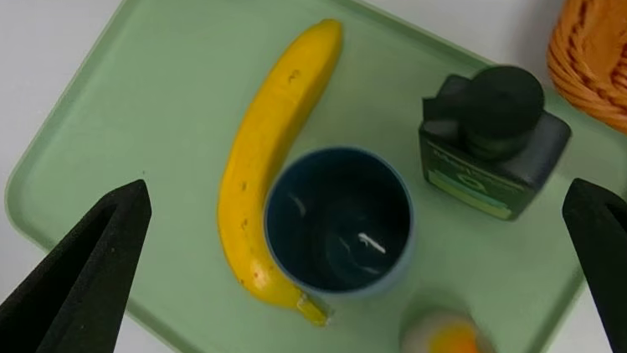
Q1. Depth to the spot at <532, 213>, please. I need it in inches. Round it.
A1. 13 inches

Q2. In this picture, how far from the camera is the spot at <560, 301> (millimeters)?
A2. 320 millimeters

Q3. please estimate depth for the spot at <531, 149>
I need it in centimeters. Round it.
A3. 24 centimeters

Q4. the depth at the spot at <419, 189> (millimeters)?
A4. 354 millimeters

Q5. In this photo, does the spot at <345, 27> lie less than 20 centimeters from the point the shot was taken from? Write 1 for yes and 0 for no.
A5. 0

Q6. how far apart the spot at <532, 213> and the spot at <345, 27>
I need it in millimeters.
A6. 180 millimeters

